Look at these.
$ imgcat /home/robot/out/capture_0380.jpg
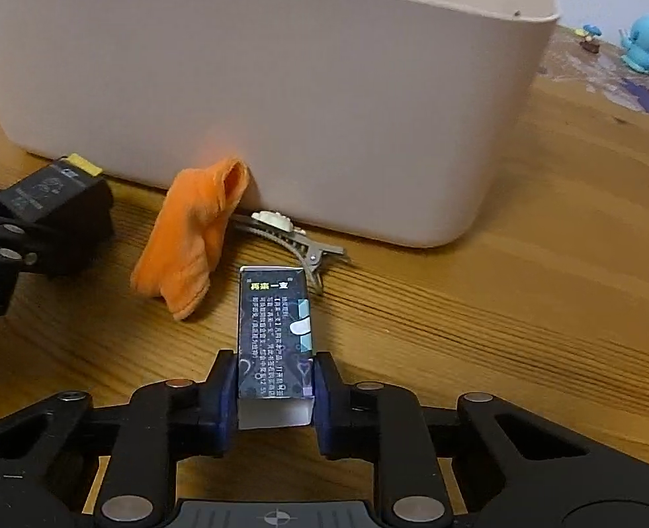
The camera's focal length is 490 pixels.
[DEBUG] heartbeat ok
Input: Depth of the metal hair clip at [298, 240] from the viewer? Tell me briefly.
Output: Around 211 millimetres.
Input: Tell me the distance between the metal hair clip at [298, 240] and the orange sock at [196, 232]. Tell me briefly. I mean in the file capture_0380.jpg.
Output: approx 45 millimetres
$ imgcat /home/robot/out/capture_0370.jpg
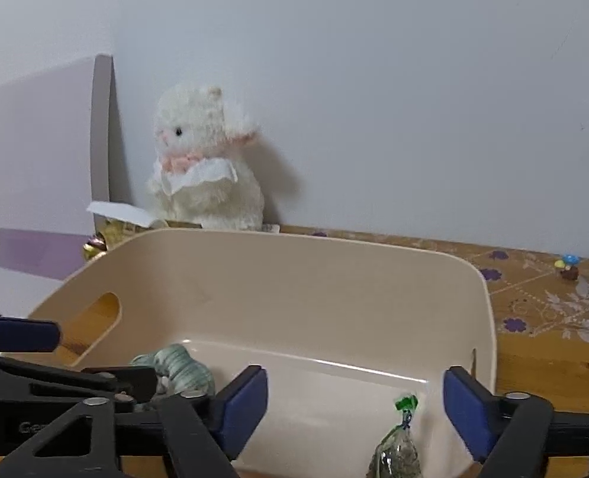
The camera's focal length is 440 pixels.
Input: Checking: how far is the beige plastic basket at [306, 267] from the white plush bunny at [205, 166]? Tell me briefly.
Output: ~253 millimetres
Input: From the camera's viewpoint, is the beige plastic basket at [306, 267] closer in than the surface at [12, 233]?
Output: yep
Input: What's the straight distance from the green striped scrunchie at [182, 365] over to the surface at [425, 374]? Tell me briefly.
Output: ~199 millimetres
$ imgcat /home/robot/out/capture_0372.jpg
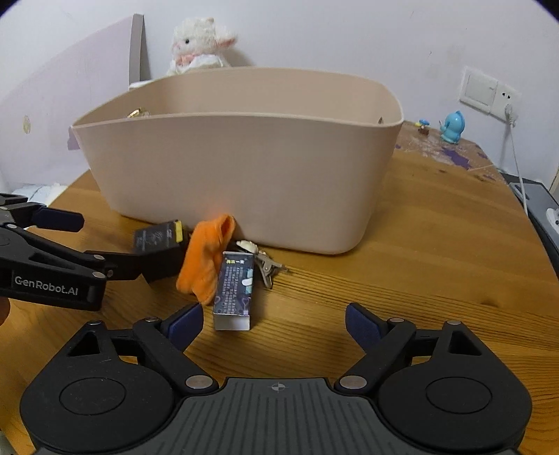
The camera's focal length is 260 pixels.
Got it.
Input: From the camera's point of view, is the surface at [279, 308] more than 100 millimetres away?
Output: yep
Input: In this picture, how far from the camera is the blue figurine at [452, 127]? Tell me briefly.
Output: Maybe 412 millimetres.
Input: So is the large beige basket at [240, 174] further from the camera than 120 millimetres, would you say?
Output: yep
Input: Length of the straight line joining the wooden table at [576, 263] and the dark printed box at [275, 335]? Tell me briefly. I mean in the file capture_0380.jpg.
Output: About 179 millimetres.
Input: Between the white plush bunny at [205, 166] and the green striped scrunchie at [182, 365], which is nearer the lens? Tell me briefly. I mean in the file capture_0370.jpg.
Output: The green striped scrunchie, by the look of it.
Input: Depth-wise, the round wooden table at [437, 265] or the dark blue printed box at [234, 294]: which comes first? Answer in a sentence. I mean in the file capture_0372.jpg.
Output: The dark blue printed box is closer to the camera.
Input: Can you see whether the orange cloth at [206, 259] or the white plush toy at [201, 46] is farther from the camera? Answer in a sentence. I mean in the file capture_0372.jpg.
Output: The white plush toy sits farther back.
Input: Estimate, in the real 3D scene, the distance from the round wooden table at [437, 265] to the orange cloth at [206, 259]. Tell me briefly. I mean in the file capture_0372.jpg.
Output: About 203 millimetres apart.
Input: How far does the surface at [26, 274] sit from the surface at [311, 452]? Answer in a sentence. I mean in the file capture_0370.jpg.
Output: It comes to 779 millimetres.
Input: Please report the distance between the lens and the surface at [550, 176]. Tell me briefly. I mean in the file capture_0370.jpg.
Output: Around 504 millimetres.
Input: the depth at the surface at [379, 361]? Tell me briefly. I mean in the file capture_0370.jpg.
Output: Approximately 363 millimetres.
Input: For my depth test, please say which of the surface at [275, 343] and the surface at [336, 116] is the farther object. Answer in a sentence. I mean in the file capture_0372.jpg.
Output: The more distant is the surface at [336, 116].
